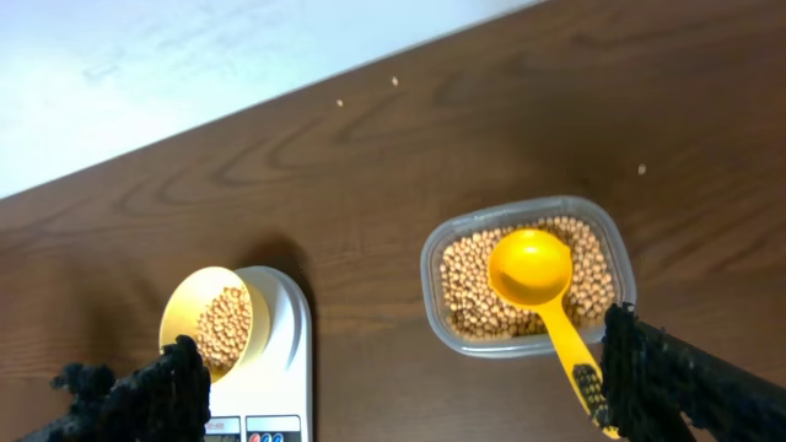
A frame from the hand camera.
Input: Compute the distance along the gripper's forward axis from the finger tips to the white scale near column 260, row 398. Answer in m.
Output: Roughly 0.228 m ahead of the tips.
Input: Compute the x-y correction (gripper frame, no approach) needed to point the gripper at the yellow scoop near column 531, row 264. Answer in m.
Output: The gripper should go 0.116 m right and 0.100 m down.
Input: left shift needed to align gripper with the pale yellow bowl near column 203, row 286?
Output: yes
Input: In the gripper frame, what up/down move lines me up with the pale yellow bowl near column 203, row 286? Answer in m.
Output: Go 0.175 m down.
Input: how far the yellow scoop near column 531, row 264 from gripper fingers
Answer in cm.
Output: Distance is 26.3 cm.
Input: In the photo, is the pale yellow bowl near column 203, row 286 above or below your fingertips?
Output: In the photo, the pale yellow bowl near column 203, row 286 is above the fingertips.
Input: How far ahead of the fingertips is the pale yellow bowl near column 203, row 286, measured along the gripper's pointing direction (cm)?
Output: Roughly 28.8 cm ahead of the tips.
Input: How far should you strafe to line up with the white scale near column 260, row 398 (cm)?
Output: About 13.6 cm left.
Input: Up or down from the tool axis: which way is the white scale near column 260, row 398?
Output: To aim directly at the white scale near column 260, row 398, the end effector must shift, in its own frame, down.
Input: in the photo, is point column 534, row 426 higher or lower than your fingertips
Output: In the photo, point column 534, row 426 appears lower than the fingertips.
